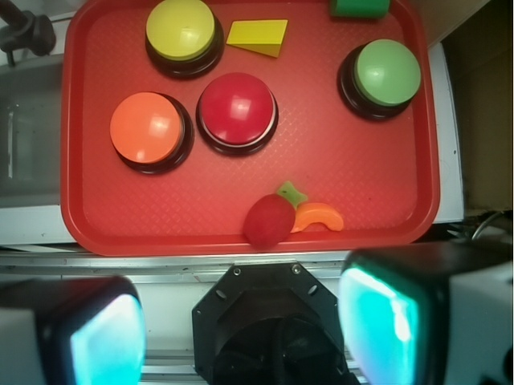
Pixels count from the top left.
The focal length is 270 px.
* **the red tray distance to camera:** 11.5 inches
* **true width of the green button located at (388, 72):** 2.7 inches
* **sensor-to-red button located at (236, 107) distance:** 10.2 inches
